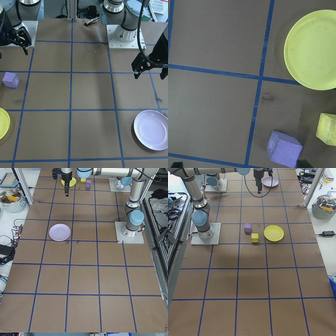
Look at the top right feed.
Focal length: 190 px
[request] is the purple block located at (284, 149) thinner than 3.5 centimetres across
Answer yes or no.
[reply] No.
[request] Estimate the distance between the camera and the yellow plate located at (319, 48). Measure in centimeters.
[reply] 44.6 centimetres.
[request] How far do you reckon the yellow block located at (335, 130) is from the purple block located at (284, 149) (centimeters)?
[reply] 12.0 centimetres.
